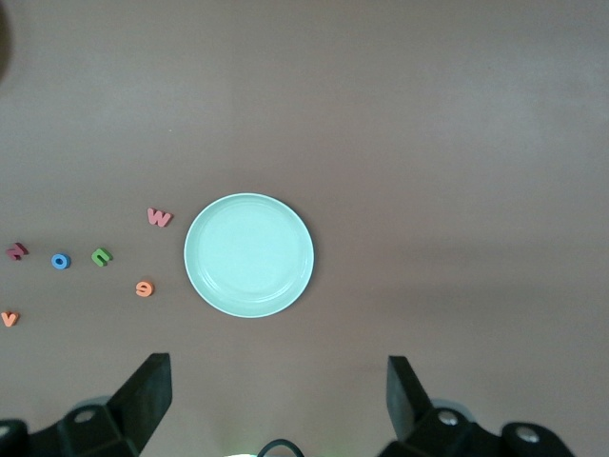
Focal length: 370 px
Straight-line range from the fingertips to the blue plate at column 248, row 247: 42.9 cm.
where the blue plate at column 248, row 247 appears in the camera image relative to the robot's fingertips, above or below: Above.
